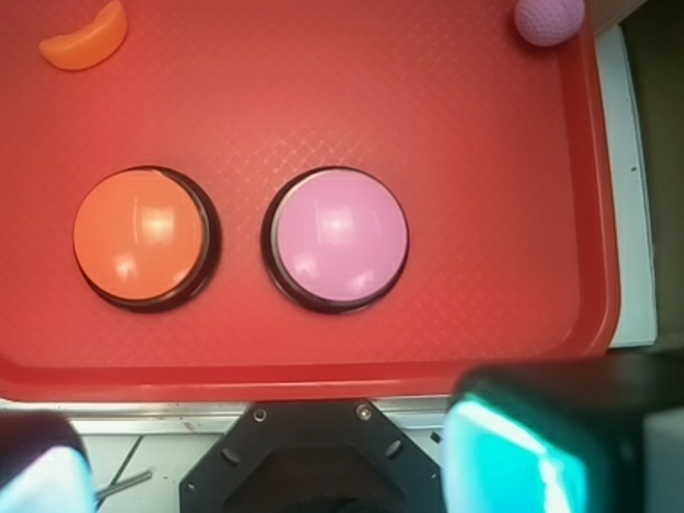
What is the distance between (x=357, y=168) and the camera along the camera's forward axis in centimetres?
30.4

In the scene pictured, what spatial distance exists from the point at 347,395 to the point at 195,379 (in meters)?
0.087

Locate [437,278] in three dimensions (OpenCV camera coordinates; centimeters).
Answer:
(5.9, 1.3, 30.5)

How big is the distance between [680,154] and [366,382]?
0.807ft

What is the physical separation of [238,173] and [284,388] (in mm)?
131

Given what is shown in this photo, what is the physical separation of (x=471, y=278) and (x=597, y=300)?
0.262 feet

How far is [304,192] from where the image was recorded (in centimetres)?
26.6

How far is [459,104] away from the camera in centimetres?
32.0

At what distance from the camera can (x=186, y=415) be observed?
0.885 ft

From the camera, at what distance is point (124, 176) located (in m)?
0.248

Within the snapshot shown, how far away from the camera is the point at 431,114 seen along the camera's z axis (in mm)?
316

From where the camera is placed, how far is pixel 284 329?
0.940 ft

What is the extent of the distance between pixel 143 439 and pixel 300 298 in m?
0.125

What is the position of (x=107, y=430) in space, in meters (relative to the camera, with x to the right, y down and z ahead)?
(-0.135, 0.101, 0.261)

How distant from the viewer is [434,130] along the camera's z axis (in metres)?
0.315

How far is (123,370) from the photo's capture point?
0.268 m

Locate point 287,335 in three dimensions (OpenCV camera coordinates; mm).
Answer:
(-32, 47, 287)

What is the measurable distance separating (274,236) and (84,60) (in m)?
0.168
